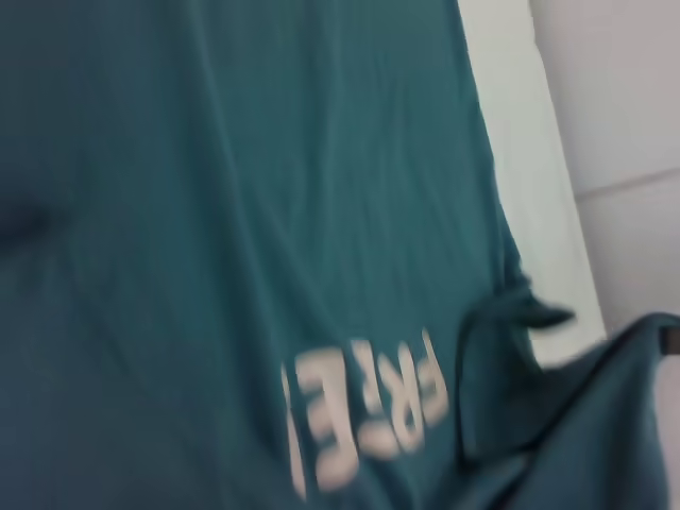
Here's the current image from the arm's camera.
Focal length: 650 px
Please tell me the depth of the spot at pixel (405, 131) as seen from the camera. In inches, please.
17.1 in
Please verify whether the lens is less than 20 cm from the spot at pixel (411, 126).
no
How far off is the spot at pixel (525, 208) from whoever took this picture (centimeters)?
64.3 cm
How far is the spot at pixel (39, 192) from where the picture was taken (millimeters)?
198 mm
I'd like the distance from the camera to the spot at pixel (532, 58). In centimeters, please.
80.6 cm
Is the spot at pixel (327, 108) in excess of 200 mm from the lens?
yes
